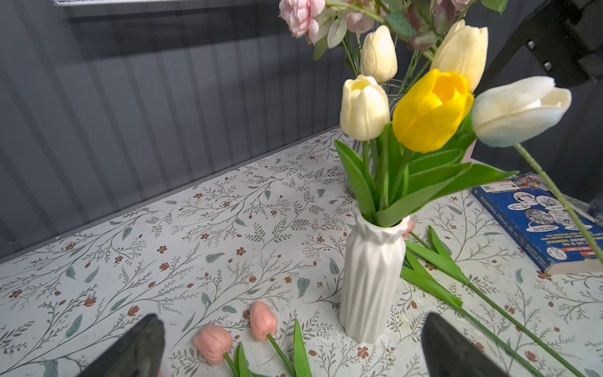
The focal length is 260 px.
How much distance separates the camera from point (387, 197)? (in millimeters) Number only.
213
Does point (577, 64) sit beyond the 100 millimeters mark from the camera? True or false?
true
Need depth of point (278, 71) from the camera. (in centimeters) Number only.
66.6
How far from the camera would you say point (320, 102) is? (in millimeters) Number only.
805
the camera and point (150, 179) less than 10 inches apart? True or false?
false
